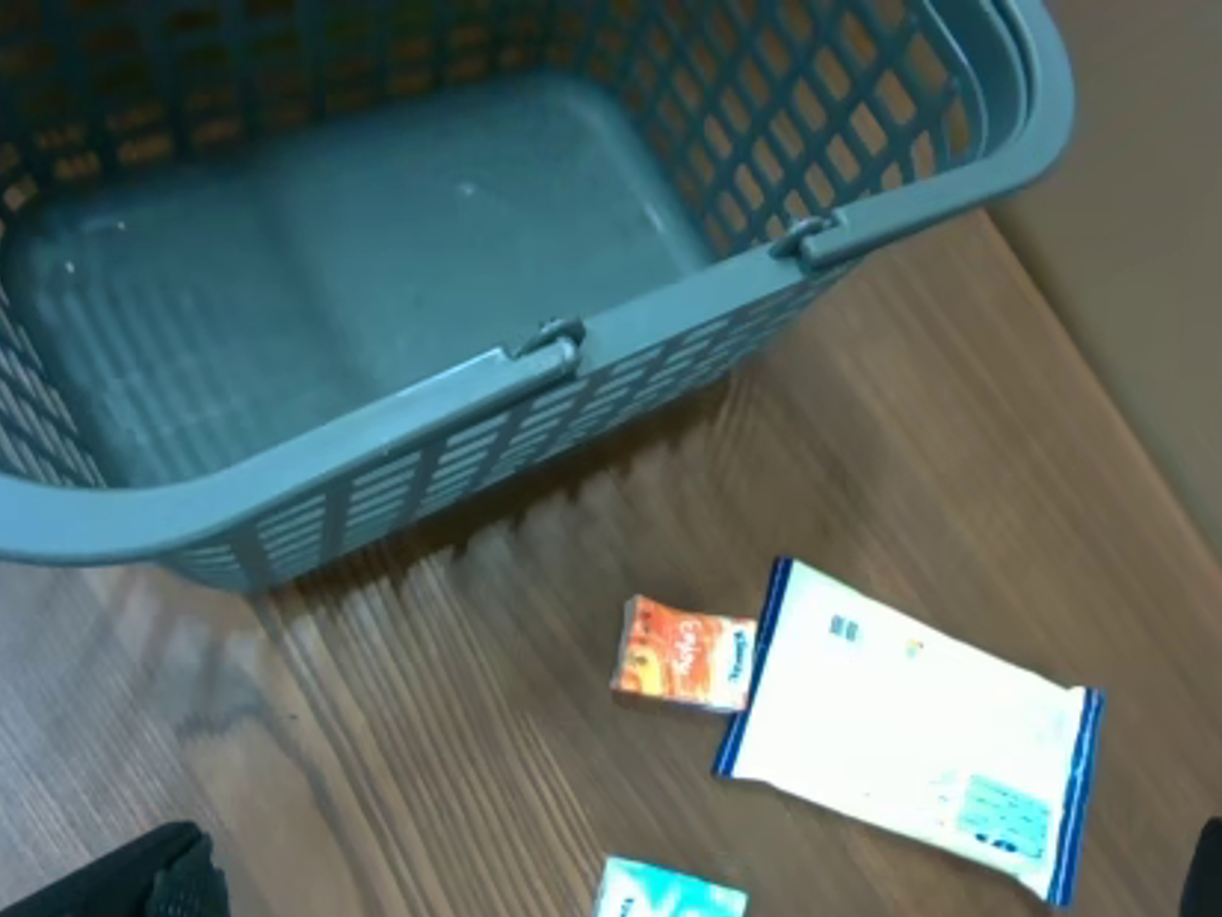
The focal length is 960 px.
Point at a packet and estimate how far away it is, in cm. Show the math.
Position in the image: (903, 729)
Edges: (886, 828), (958, 643)
Span in pixels = sqrt((958 - 886)**2 + (828 - 643)**2) = 199 px
Actual span ~ 12.0 cm
Distance = focal length * actual span / span in pixels = 960 * 12.0 / 199 = 57.9 cm
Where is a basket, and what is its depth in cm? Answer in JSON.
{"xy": [226, 267], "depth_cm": 50.7}
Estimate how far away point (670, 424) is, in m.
0.602
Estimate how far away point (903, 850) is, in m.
0.571
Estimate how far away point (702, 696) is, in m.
0.530
